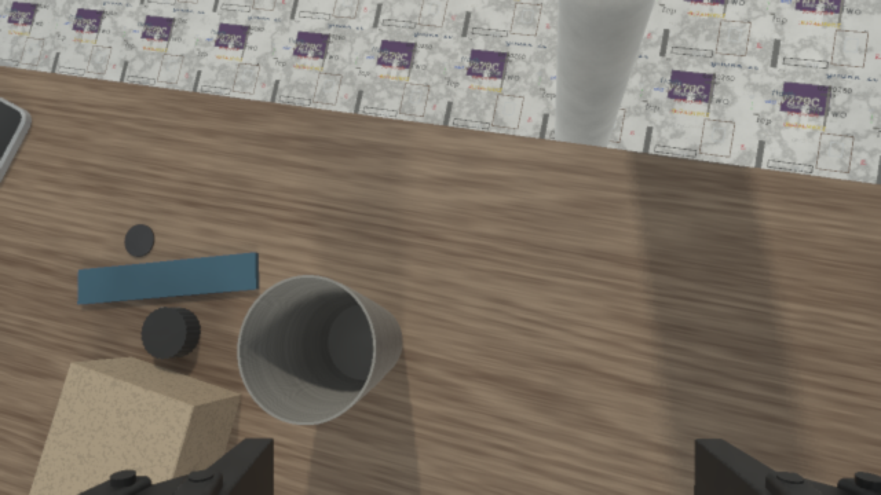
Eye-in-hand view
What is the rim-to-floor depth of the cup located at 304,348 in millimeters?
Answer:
89
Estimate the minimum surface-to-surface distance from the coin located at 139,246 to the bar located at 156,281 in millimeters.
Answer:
6
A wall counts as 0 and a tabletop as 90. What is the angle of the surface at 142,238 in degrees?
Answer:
90
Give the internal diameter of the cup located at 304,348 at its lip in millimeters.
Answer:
70
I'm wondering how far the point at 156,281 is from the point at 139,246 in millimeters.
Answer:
31
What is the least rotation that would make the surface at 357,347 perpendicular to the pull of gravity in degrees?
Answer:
0
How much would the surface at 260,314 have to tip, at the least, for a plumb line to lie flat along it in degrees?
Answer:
6
